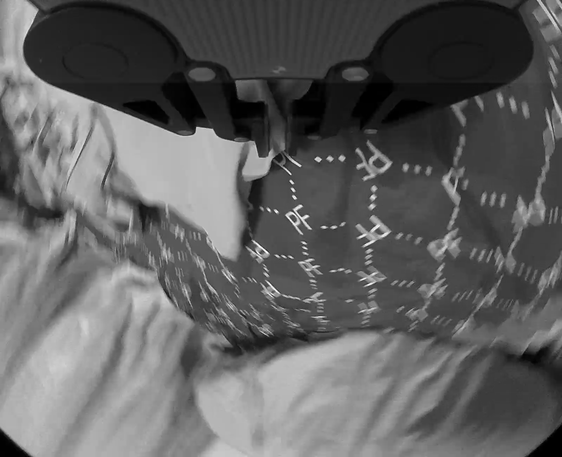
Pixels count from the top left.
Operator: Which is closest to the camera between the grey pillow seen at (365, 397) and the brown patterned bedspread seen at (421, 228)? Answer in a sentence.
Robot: The brown patterned bedspread sits closer.
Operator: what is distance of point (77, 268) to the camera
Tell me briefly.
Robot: 82.4 centimeters, roughly.
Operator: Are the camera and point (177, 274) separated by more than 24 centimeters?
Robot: yes
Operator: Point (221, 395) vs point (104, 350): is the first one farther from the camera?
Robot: no
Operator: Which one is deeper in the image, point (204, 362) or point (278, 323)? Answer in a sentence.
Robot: Point (204, 362) is the farther one.
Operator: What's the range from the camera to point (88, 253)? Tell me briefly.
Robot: Roughly 87.7 centimeters from the viewpoint.
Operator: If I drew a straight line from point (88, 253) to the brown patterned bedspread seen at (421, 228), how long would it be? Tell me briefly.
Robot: roughly 116.1 centimeters
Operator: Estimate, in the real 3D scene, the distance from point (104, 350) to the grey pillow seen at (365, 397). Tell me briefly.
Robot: Around 76.1 centimeters, point to point.
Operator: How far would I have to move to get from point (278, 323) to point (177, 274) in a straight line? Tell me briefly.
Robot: Around 22.4 centimeters.
